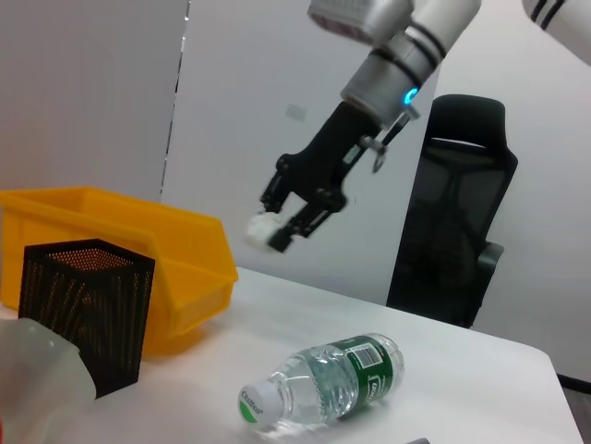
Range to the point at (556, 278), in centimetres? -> 234.9 cm
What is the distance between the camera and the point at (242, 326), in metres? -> 0.658 m
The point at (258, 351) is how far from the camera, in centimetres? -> 59.0 cm
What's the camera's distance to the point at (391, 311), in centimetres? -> 82.2 cm
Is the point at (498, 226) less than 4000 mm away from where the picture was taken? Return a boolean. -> true
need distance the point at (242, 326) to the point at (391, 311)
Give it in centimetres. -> 26.2 cm
